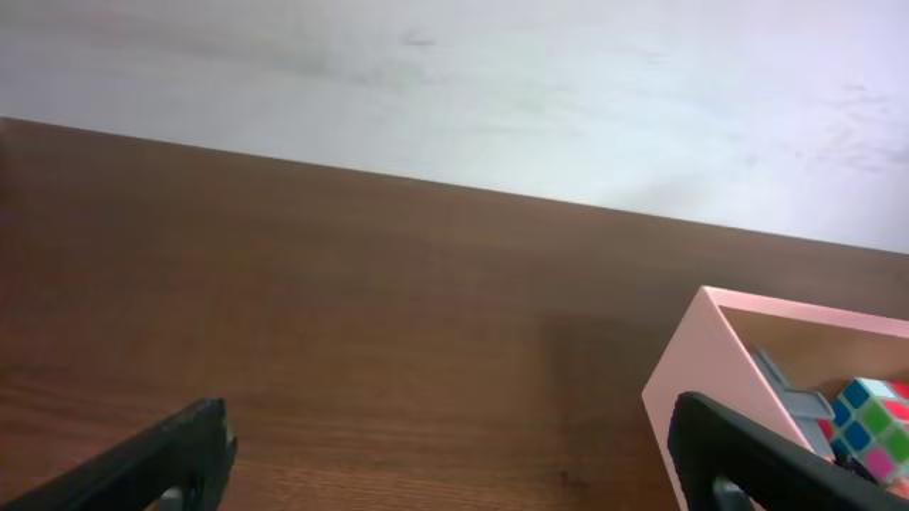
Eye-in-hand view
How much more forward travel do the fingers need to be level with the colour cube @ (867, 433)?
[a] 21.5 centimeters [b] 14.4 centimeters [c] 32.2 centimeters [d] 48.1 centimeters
b
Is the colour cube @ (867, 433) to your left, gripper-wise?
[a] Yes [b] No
b
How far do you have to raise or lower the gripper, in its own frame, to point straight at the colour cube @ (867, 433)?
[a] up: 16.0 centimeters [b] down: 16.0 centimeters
b
